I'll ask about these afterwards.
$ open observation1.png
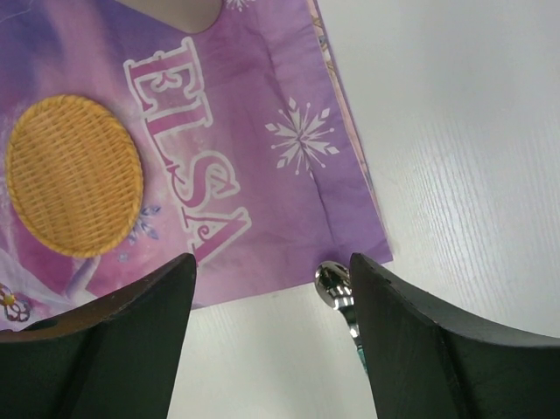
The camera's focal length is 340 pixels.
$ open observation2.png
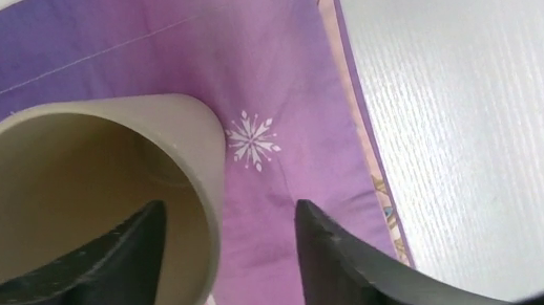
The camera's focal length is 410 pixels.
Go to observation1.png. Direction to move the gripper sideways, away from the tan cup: right.
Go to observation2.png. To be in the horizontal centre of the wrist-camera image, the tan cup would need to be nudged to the right.
